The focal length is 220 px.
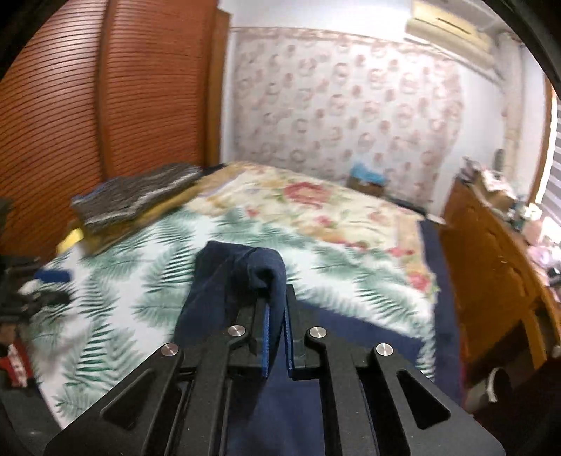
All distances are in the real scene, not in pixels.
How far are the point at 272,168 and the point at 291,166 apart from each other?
0.669 meters

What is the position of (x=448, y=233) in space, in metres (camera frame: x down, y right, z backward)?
(0.008, 1.516, -1.428)

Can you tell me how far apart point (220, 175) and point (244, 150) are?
1.076 meters

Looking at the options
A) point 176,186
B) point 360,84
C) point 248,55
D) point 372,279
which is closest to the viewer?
point 372,279

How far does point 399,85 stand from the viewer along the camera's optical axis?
1.268 m

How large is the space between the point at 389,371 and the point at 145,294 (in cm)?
29.4

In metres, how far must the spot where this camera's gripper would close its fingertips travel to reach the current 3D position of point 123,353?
0.207

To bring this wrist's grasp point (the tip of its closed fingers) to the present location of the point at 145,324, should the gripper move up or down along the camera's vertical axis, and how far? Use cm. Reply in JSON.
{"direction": "down", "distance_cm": 7.6}

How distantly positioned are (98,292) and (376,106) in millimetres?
2036

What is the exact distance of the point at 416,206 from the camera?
167.9cm

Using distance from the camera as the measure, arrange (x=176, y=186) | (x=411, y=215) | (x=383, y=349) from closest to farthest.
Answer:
(x=383, y=349) → (x=176, y=186) → (x=411, y=215)

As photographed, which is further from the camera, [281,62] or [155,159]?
[281,62]

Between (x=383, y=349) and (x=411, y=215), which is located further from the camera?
(x=411, y=215)

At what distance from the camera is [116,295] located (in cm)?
23.7

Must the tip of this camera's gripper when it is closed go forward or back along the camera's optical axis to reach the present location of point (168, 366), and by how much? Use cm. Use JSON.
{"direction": "back", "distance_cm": 7.5}

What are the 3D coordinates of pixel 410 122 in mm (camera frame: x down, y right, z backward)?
(-927, 1151, -1392)

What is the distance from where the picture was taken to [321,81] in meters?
1.524

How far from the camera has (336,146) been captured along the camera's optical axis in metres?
1.788

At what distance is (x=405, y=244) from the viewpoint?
877 mm

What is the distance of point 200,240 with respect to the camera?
1.176ft

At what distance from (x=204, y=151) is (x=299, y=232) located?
913 mm

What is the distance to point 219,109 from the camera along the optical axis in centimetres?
181.7

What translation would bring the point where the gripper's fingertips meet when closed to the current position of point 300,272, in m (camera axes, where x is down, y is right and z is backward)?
(0.023, 0.039, -0.191)

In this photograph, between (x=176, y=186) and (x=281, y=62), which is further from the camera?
(x=281, y=62)

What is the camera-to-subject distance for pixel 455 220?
4.357ft

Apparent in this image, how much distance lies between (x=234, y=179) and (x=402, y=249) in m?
0.965

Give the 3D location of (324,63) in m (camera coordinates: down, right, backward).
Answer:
(-1.475, 0.436, -1.424)
